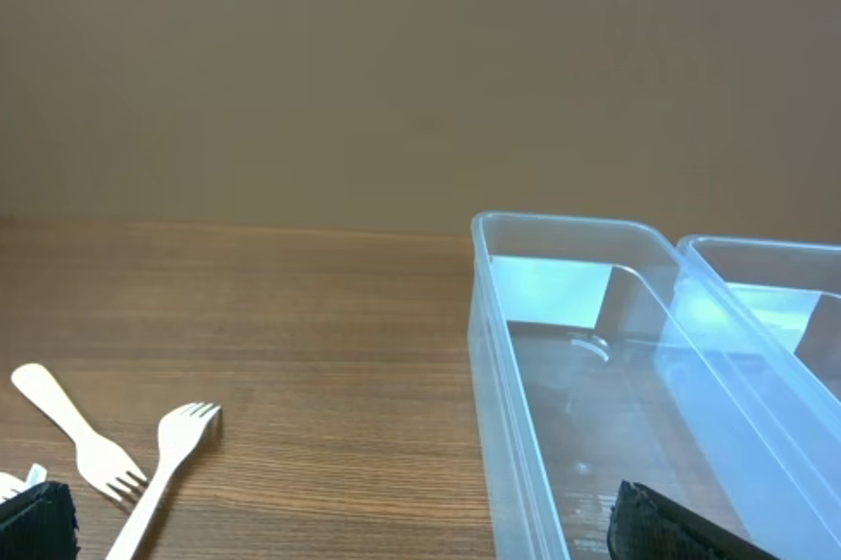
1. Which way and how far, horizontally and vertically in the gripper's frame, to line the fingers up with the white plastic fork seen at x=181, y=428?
left by 9.8 cm and down by 13.6 cm
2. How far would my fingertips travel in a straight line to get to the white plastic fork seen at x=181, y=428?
about 25.8 cm
